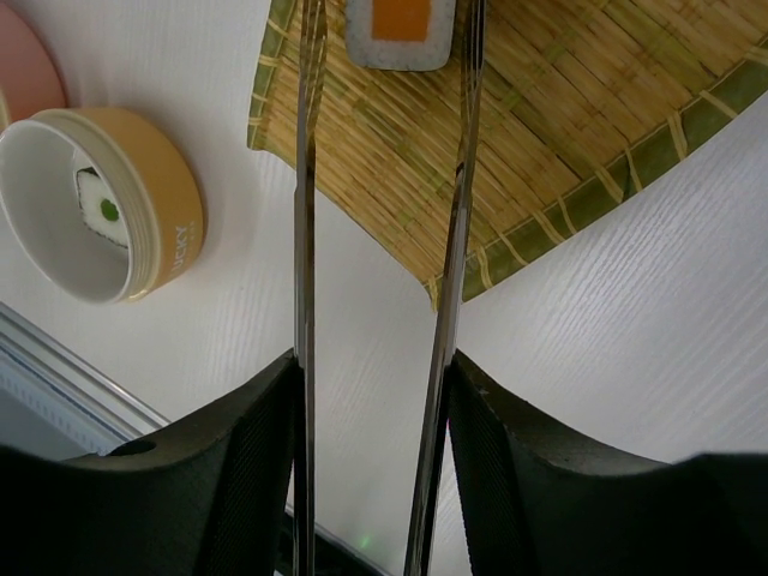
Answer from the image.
In this wrist-cam shot, is the woven tray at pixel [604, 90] on the left or the right side of the fingers?
The answer is right.
Tool tip moves 4 cm along its heading. Still short of the sushi roll at pixel [393, 35] afterwards? True or false?
True.
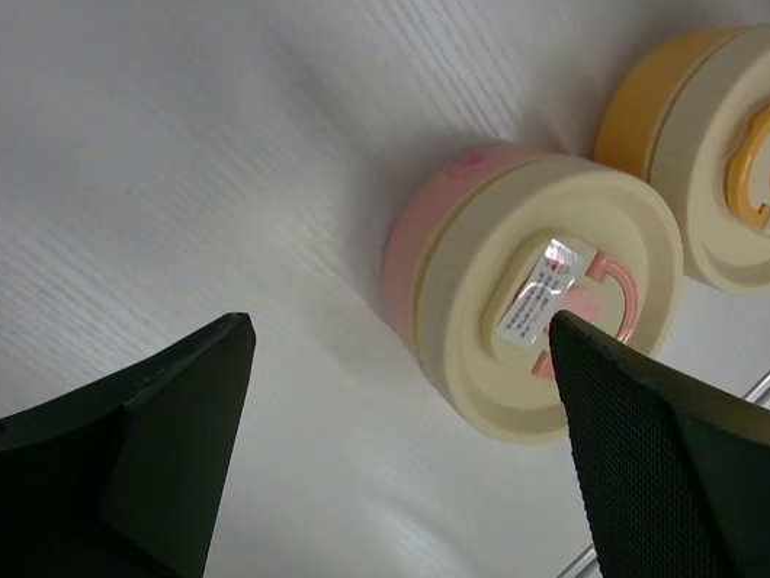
In this wrist-cam shot, is the cream lid at pixel [574, 234] on the left or the right side of the fingers?
The answer is right.
Tool tip moves 10 cm along its heading. Still short of the cream lid at pixel [574, 234] afterwards? True or false?
False.
